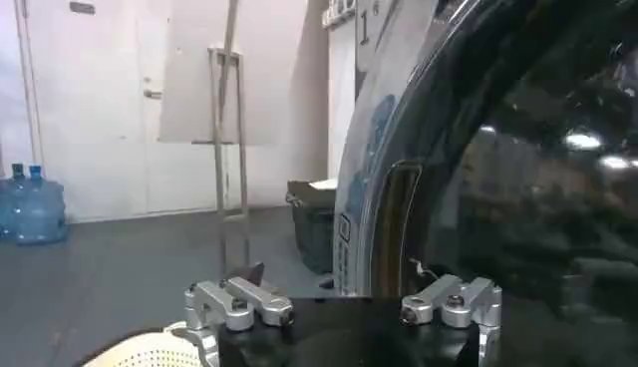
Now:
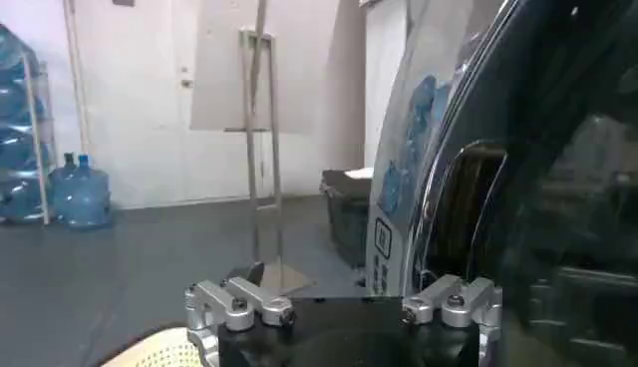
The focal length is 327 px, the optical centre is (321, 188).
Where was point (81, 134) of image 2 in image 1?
[32, 143]
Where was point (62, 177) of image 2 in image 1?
[9, 188]
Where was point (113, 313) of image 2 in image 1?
[73, 328]
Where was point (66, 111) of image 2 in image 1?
[15, 119]
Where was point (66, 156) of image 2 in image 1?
[14, 166]
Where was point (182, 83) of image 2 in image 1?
[145, 93]
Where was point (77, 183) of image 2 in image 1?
[27, 196]
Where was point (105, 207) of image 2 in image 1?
[59, 221]
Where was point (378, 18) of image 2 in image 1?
[339, 41]
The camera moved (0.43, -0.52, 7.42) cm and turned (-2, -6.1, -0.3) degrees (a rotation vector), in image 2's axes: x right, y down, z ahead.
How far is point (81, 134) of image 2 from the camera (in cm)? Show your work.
In image 1: (32, 143)
Lens distortion: small
Without the rotation = (32, 143) rotated by (2, 6.1, 0.3) degrees = (88, 134)
Shift in x = 88 − 81 = 7 px, too small to triangulate
Depth ≈ 258.7 cm
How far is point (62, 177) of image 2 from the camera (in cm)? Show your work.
In image 1: (9, 188)
Lens distortion: small
Without the rotation = (9, 188) rotated by (2, 6.1, 0.3) degrees = (69, 176)
Shift in x = 69 − 62 = 7 px, too small to triangulate
Depth ≈ 223.1 cm
